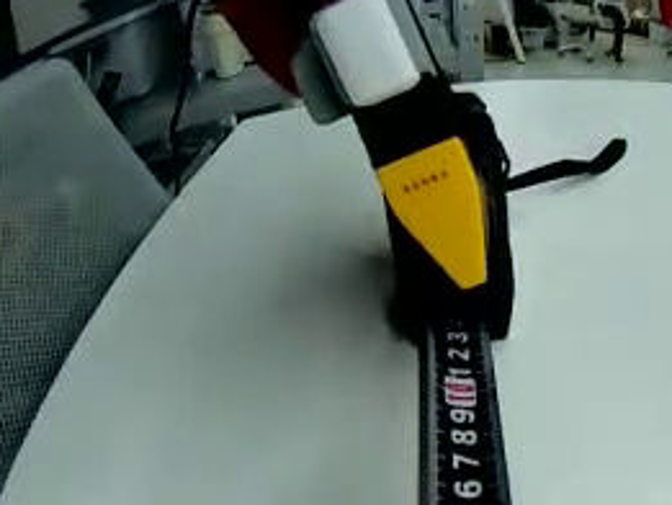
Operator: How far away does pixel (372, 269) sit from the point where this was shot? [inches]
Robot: The depth of pixel (372, 269) is 10.6in.
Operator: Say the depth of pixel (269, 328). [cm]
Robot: The depth of pixel (269, 328) is 24.3cm.
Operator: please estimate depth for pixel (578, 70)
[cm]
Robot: Pixel (578, 70) lies at roughly 373.2cm from the camera.
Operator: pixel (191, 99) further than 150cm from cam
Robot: No.
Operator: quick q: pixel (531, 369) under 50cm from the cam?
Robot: Yes.
